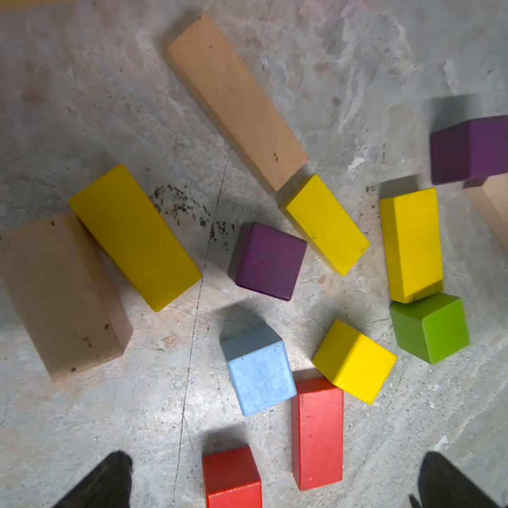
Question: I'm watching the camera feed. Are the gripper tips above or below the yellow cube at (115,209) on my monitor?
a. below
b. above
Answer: a

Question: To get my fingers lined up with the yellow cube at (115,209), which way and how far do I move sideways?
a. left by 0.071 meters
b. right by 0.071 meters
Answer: a

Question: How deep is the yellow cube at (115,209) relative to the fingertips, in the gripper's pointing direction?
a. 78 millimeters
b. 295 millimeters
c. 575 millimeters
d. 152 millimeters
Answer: a

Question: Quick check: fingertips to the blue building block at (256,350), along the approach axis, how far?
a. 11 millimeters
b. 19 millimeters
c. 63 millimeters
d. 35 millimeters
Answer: c

